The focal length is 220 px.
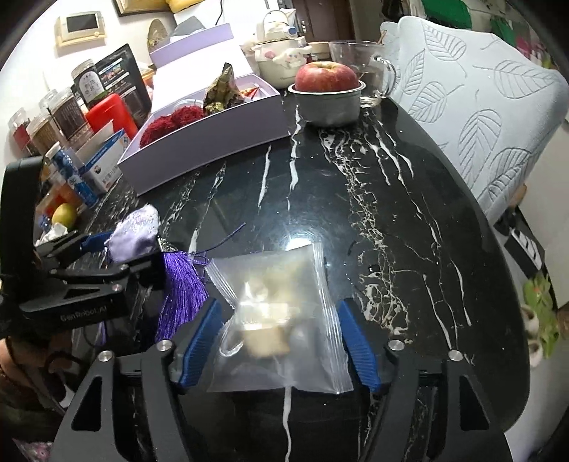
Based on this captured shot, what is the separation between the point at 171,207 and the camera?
216mm

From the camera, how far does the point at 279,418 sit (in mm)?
93

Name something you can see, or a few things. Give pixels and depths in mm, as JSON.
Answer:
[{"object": "zip bag", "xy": [277, 319], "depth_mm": 117}]

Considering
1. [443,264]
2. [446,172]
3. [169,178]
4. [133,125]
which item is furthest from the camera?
[133,125]

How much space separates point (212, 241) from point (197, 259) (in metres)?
0.020

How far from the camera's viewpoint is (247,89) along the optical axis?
0.358 m

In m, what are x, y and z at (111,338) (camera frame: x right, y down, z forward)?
(-0.150, 0.085, 0.138)

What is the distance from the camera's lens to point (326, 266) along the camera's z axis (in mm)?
142

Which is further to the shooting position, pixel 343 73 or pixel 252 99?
pixel 252 99

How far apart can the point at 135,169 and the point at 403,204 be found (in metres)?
0.298

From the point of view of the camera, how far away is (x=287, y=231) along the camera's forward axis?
0.543ft

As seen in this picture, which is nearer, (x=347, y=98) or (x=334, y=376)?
(x=334, y=376)

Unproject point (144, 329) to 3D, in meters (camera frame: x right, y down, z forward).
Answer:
(-0.107, 0.069, 0.139)

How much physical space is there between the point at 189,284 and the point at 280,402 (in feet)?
0.343

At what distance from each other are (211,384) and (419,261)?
158mm

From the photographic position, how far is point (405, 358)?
62mm

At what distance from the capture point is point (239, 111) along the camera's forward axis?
21.1 cm

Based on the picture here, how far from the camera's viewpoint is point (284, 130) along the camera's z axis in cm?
24.5
